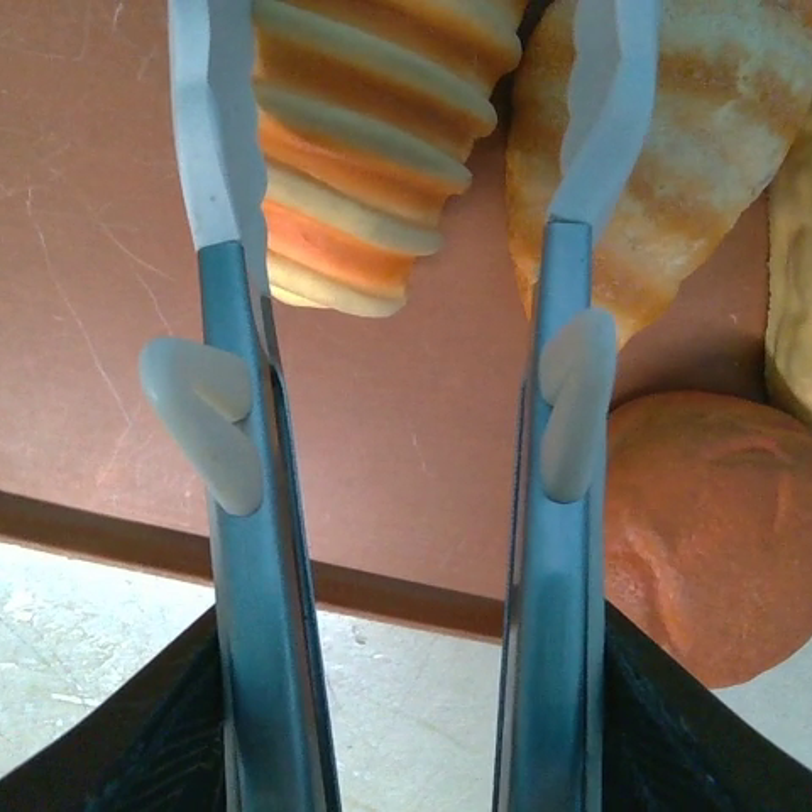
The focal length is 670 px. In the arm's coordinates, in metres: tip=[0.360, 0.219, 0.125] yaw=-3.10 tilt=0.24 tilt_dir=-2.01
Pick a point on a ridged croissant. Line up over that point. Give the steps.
Ridged croissant: at (367, 153)
Where the gripper would land: (370, 411)
Error right in the image ≈ -0.001 m
Error up in the image ≈ 0.071 m
Image right, in the arm's axes = (cos(yaw), sin(yaw)) = (cos(-3.10), sin(-3.10)) = (-0.999, -0.042)
Image up, in the arm's axes = (-sin(yaw), cos(yaw)) = (0.042, -0.999)
Move = error right * image right + error up * image up = -0.001 * (-0.999, -0.042) + 0.071 * (0.042, -0.999) = (0.004, -0.071) m
Goal = tip + move = (0.360, 0.219) + (0.004, -0.071) = (0.364, 0.148) m
Distance to move = sqrt(0.004^2 + (-0.071)^2) = 0.071 m
Lined up before the move (within 0.02 m)? 0.071 >= 0.02, so no
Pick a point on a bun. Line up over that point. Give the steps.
Bun: at (721, 526)
Where the gripper would land: (370, 411)
Error right in the image ≈ 0.090 m
Error up in the image ≈ -0.023 m
Image right, in the arm's axes = (cos(yaw), sin(yaw)) = (cos(-3.10), sin(-3.10)) = (-0.999, -0.042)
Image up, in the arm's axes = (-sin(yaw), cos(yaw)) = (0.042, -0.999)
Move = error right * image right + error up * image up = 0.090 * (-0.999, -0.042) + (-0.023) * (0.042, -0.999) = (-0.091, 0.019) m
Goal = tip + move = (0.360, 0.219) + (-0.091, 0.019) = (0.269, 0.238) m
Distance to move = sqrt((-0.091)^2 + 0.019^2) = 0.093 m
Lined up before the move (within 0.02 m)? 0.093 >= 0.02, so no
